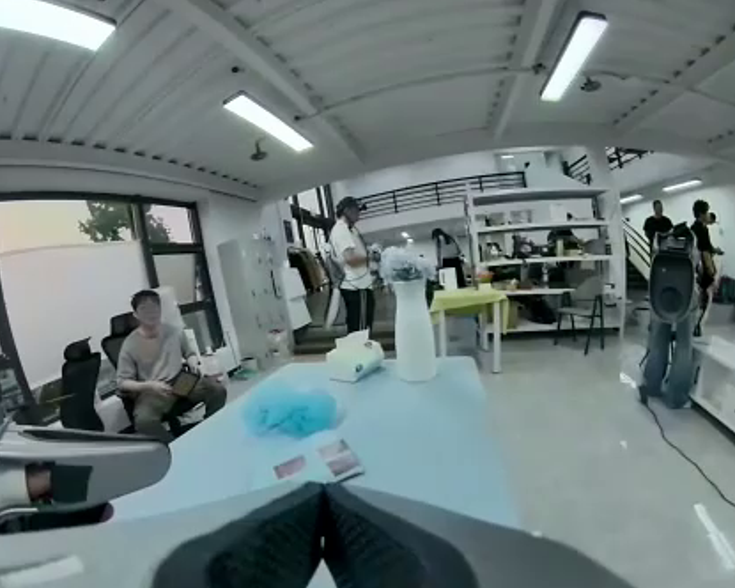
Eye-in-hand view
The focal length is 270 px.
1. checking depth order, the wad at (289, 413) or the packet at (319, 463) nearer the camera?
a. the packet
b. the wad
a.
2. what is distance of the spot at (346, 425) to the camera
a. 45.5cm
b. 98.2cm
a.
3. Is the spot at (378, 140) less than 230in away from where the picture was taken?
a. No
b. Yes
b.
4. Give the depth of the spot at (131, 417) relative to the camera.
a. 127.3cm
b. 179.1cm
a.
